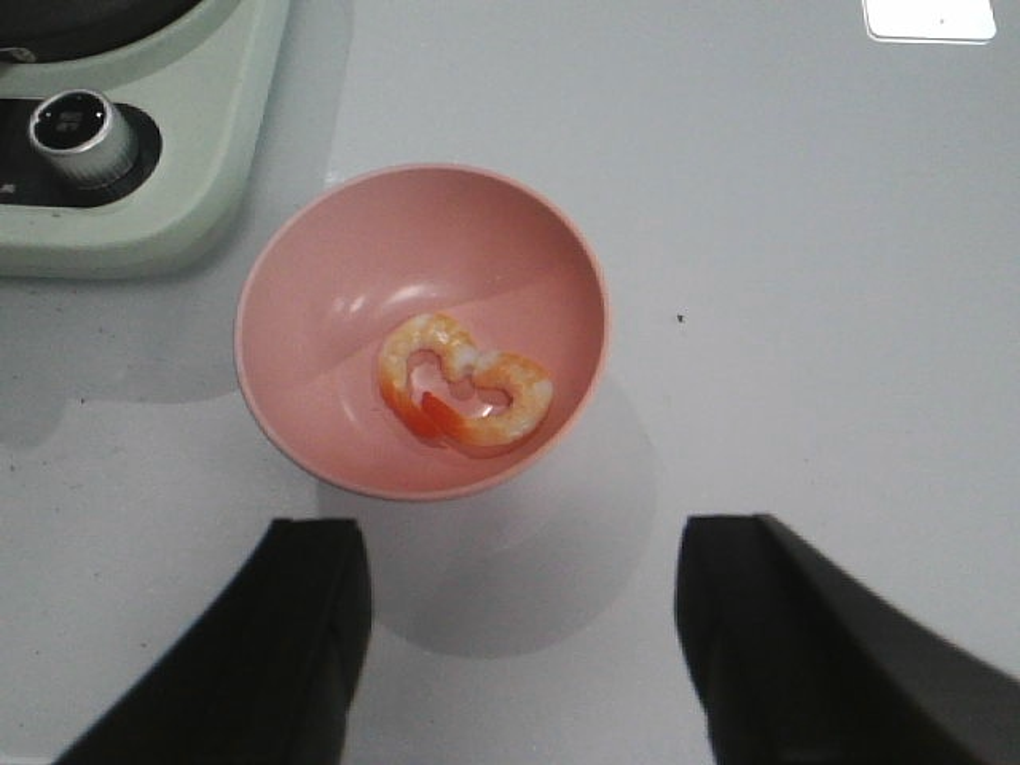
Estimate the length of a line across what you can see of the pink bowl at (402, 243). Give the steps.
Actual size ~ 13.2 cm
Edge pixels: (236, 332), (608, 332)
Size in pixels = 608 - 236 = 372 px
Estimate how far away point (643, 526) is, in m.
0.31
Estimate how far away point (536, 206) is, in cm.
30.2
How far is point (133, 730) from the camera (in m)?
0.07
